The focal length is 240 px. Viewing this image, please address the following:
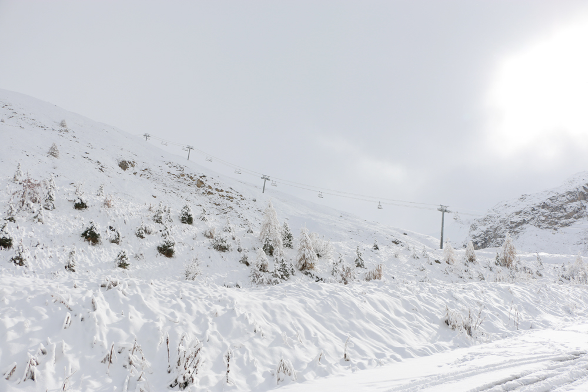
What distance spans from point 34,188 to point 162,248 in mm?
7740

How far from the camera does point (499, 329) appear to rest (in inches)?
267

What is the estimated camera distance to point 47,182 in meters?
14.6

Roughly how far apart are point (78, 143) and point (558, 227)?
93.8 meters

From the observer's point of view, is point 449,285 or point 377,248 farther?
point 377,248

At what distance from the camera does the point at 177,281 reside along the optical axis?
279 inches

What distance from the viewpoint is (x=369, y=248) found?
2284cm

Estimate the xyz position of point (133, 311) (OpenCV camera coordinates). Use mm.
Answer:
(-3248, 2328, 4812)

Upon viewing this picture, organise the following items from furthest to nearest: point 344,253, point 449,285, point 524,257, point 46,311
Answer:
point 524,257
point 344,253
point 449,285
point 46,311

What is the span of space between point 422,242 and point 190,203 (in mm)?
34539

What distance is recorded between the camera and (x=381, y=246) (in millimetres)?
24438

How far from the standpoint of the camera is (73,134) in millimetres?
29141

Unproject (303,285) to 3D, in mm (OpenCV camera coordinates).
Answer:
(326, 3004, 8008)

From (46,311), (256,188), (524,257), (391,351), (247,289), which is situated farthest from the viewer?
(256,188)

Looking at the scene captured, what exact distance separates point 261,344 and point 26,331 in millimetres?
3763

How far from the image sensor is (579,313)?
8.81 metres

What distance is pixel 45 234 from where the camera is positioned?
11141mm

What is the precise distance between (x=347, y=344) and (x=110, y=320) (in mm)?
4705

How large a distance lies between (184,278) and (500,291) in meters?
13.8

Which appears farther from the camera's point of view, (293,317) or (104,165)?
(104,165)

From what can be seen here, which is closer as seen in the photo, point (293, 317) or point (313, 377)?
point (313, 377)

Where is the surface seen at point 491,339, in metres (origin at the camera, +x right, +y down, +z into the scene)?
(5.09, 3.71, 6.13)

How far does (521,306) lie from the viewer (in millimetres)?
8617
